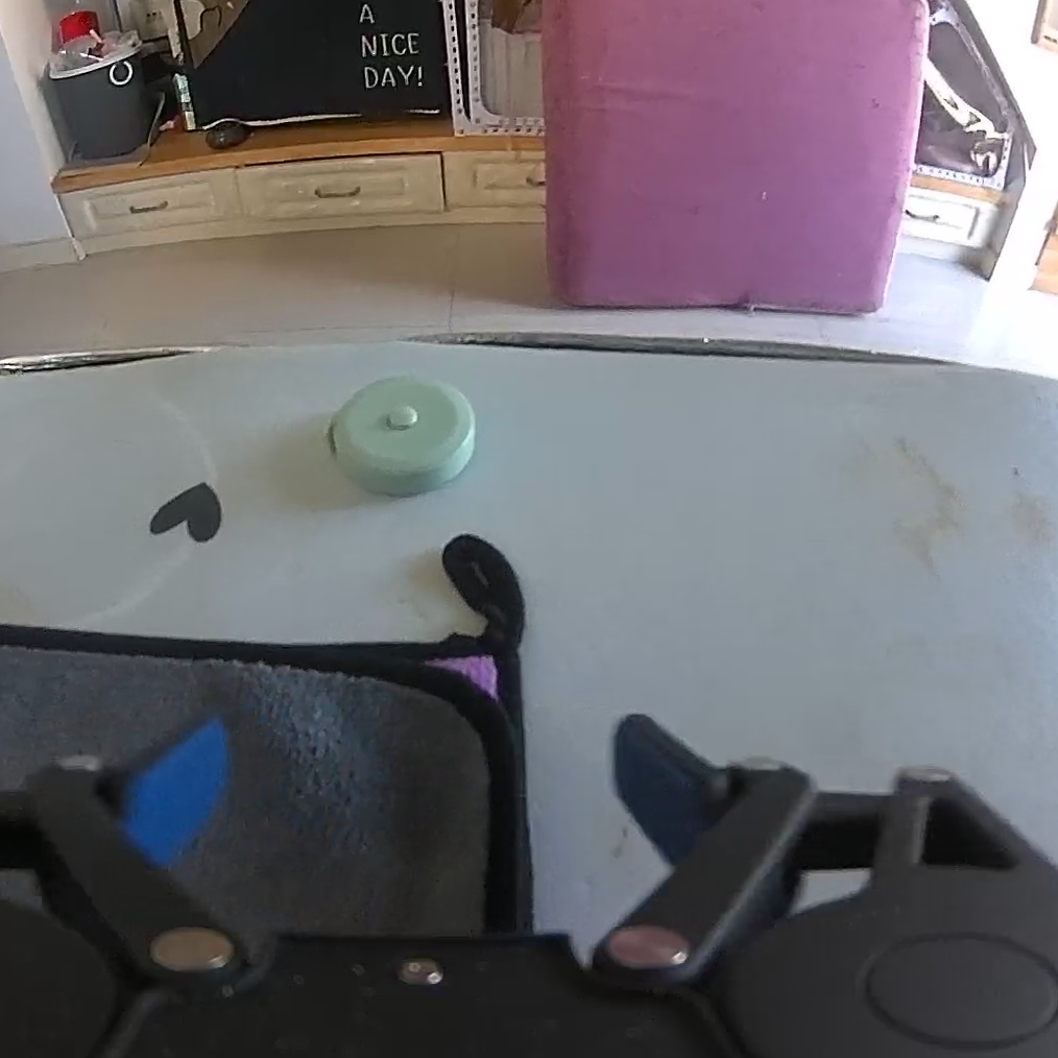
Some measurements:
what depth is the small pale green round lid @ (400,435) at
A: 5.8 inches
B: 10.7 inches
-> B
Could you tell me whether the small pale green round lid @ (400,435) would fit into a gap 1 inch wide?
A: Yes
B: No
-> B
